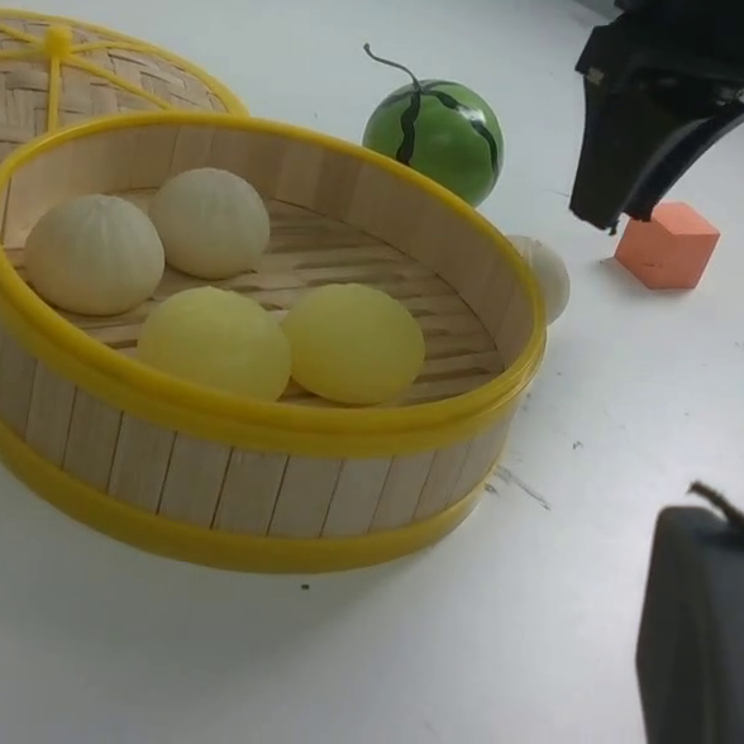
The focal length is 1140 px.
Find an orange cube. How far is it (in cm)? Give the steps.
Pixel: (667, 246)
Edges: (646, 286), (685, 205)
Size in pixels = sqrt((685 - 646)^2 + (286 - 205)^2) = 90 px
Physical size: about 5.2 cm
Depth = focal length * physical size / size in pixels = 1140 * 5.2 / 90 = 65.9 cm
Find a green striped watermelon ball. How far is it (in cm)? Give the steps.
Pixel: (430, 125)
Edges: (385, 100), (501, 163)
Size in pixels = sqrt((501 - 385)^2 + (163 - 100)^2) = 132 px
Physical size: about 7.0 cm
Depth = focal length * physical size / size in pixels = 1140 * 7.0 / 132 = 60.5 cm
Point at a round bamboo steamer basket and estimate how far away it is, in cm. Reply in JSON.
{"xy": [290, 486], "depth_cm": 36.7}
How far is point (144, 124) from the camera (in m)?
0.507
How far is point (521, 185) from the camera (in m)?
0.708
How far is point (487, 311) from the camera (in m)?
0.482
